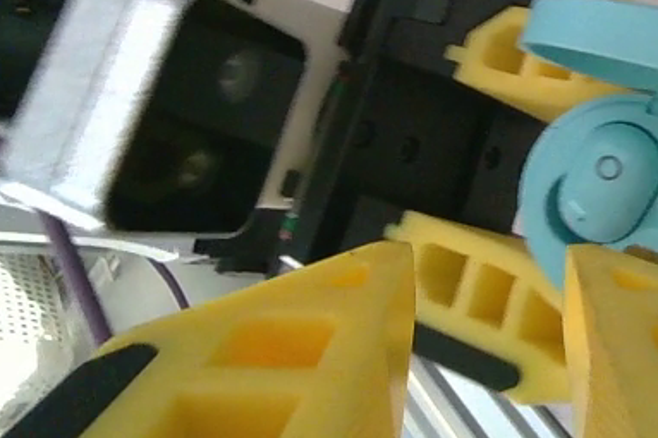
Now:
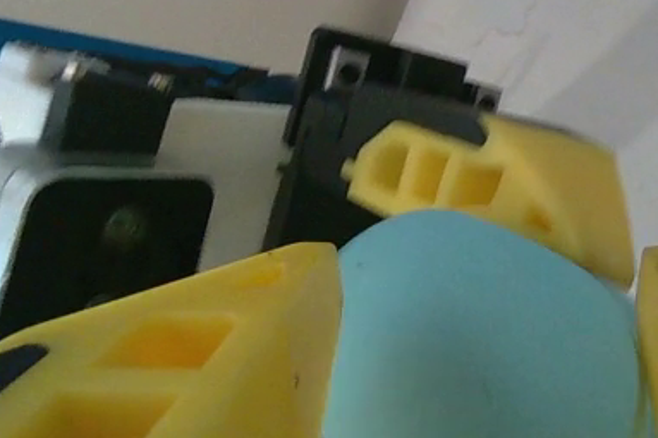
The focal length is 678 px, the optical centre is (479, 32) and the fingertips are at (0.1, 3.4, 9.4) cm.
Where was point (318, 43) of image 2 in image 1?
out of view
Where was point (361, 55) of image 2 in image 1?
out of view
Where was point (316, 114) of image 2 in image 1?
[401, 6]
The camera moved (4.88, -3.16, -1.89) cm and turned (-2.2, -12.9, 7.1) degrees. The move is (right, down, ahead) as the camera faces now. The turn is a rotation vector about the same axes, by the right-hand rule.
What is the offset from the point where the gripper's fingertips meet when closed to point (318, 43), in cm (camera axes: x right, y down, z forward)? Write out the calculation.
Same point in image 1: out of view, so can't triangulate
Depth by eye ≈ 18.1 cm
Right of the camera = (x − centre x) × depth ÷ focal length = (318 − 479) × 18.1 ÷ 678 = -4.3 cm
Down from the camera = (y − centre y) × depth ÷ focal length = (43 − 32) × 18.1 ÷ 678 = 0.3 cm
Offset = (right, down, depth) − fingertips = (-4.3, 0.3, 18.1) − (0.1, 3.4, 9.4) = (-4.4, -3.1, 8.7) cm
Between the fingers? no
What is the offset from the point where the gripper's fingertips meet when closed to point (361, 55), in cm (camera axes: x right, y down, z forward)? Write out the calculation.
Same point in image 1: out of view, so can't triangulate
Depth by eye ≈ 18.3 cm
Right of the camera = (x − centre x) × depth ÷ focal length = (361 − 479) × 18.3 ÷ 678 = -3.2 cm
Down from the camera = (y − centre y) × depth ÷ focal length = (55 − 32) × 18.3 ÷ 678 = 0.6 cm
Offset = (right, down, depth) − fingertips = (-3.2, 0.6, 18.3) − (0.1, 3.4, 9.4) = (-3.3, -2.8, 8.9) cm
Between the fingers? no
